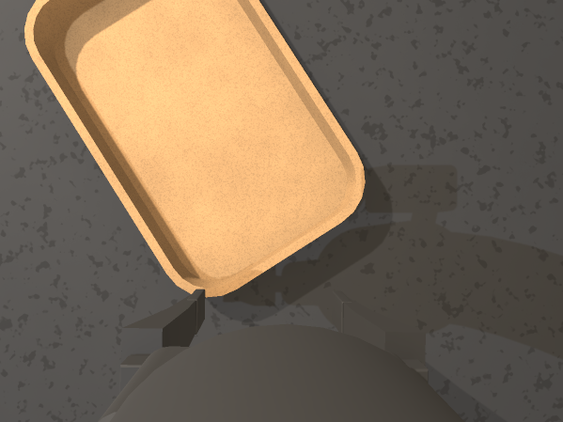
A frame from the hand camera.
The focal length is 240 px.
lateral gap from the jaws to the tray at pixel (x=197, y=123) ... Left 49 millimetres
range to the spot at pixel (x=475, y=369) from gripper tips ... 156 millimetres
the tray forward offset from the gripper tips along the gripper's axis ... 23 millimetres
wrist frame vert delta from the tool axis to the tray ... Up 118 millimetres
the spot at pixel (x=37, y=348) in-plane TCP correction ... Left 162 millimetres / down 40 millimetres
